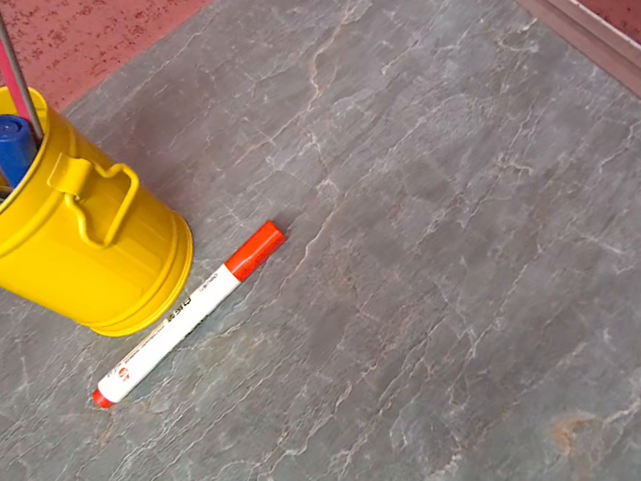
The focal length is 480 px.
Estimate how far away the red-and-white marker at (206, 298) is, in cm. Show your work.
True span ≈ 14.6 cm
Edges: (96, 404), (279, 229)
Apparent span = √((279 - 96)² + (404 - 229)²) = 253 px
Distance from the camera = focal length × true span / apparent span = 480 × 14.6 / 253 = 27.7 cm
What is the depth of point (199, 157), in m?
0.37
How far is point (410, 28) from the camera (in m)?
0.35
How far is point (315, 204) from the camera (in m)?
0.32
